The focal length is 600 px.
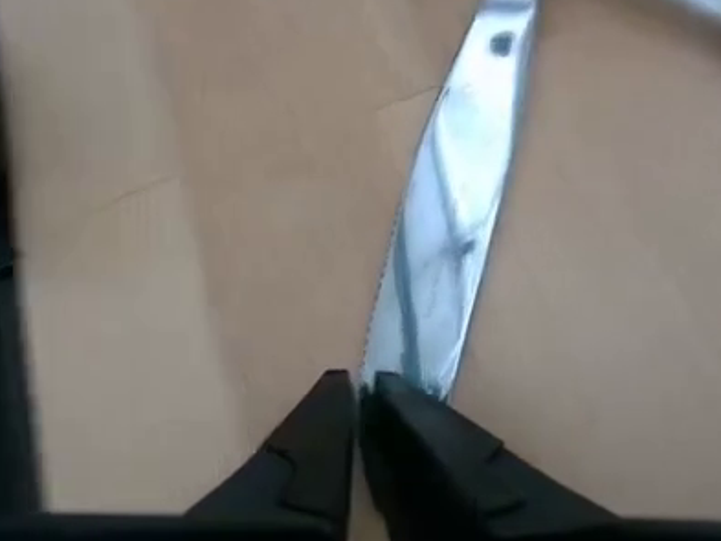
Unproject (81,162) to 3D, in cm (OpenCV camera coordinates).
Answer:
(-6.8, -2.6, 13.8)

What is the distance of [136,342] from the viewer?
120 mm

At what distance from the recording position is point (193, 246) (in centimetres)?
12.6

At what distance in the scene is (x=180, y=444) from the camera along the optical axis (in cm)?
11.1

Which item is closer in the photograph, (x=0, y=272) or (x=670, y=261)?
(x=670, y=261)

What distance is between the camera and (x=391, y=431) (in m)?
0.089

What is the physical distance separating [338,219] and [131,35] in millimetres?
79

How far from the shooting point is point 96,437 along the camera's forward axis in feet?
0.375

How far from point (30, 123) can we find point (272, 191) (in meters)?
0.070

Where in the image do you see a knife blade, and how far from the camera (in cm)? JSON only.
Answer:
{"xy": [455, 193], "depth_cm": 11.8}

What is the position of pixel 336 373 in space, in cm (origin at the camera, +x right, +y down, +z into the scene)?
(-0.4, 1.8, 10.3)

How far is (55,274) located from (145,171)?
31 millimetres

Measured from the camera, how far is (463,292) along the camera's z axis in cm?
11.1

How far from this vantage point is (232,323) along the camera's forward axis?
0.389 ft

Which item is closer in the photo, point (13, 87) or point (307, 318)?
point (307, 318)

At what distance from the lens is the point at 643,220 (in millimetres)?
112

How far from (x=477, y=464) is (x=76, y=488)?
8.5cm
